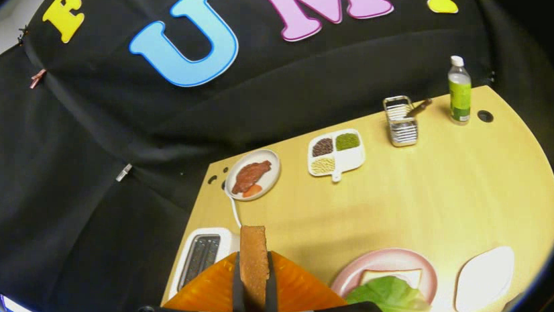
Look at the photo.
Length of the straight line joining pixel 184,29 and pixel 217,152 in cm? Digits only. 57.5
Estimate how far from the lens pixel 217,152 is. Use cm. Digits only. 89.7
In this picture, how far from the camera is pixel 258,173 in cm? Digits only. 68.4
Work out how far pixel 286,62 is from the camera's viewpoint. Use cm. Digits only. 57.4
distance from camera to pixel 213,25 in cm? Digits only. 48.9
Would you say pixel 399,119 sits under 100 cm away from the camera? yes
